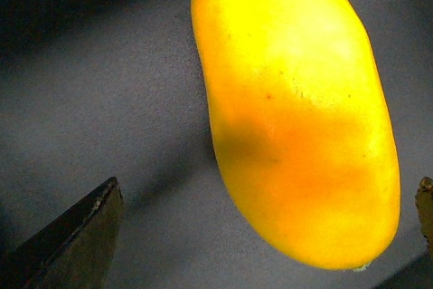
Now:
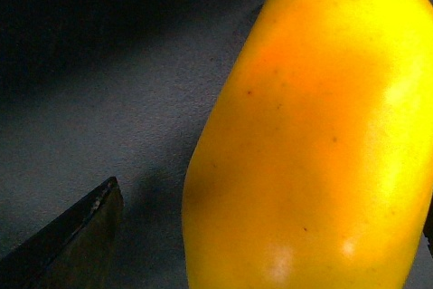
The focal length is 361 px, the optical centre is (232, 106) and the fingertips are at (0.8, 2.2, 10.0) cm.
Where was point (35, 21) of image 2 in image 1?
out of view
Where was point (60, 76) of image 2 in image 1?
[50, 35]
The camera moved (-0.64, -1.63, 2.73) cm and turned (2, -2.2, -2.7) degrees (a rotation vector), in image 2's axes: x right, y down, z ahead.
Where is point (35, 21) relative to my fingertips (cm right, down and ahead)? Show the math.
Match in image 1: out of view, so can't triangulate
Depth by eye ≈ 12.5 cm
Right of the camera = (x - centre x) × depth / focal length = (35 - 232) × 12.5 / 361 = -6.8 cm
Down from the camera = (y - centre y) × depth / focal length = (21 - 106) × 12.5 / 361 = -2.9 cm
Offset = (right, down, depth) - fingertips = (-6.8, -2.9, 12.5) - (0.8, 2.2, 10.0) = (-7.6, -5.1, 2.5) cm
Between the fingers? no
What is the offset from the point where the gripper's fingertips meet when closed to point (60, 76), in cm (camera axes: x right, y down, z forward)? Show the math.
Match in image 1: (50, 35)
Lens distortion: small
With the camera's turn undone = (50, 35) rotated by (-2, 2.2, 2.7) degrees = (71, 41)
Shift in y = 41 - 76 = -35 px
Pixels from centre = 41 - 106 = -65 px
Depth = (focal length × move down - pixels from centre × move ahead) / shift = (361 × (-1.63) - (-65) × 2.73) / (-35) = (-588.43 - (-177.45)) / (-35) = -410.98 / (-35) = 11.7 cm
Right of the camera = (x - centre x) × depth / focal length = (60 - 232) × 11.7 / 361 = -5.6 cm
Down from the camera = (y - centre y) × depth / focal length = (76 - 106) × 11.7 / 361 = -1.0 cm
Offset = (right, down, depth) - fingertips = (-5.6, -1.0, 11.7) - (0.8, 2.2, 10.0) = (-6.4, -3.2, 1.7) cm
Between the fingers? no
